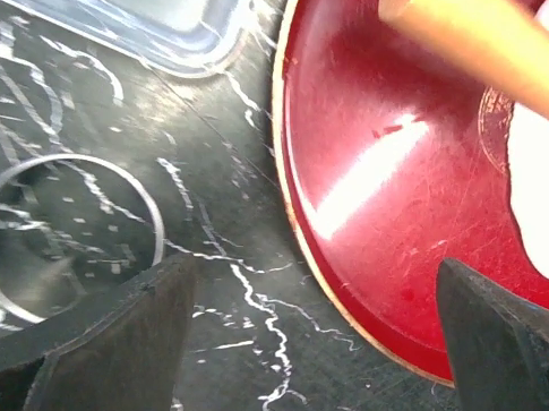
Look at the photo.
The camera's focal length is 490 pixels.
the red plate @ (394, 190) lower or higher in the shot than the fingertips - higher
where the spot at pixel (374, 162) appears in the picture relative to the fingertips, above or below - above
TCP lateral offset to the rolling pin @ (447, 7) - 5 cm right
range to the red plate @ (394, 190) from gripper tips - 12 cm
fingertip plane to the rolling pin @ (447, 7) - 8 cm
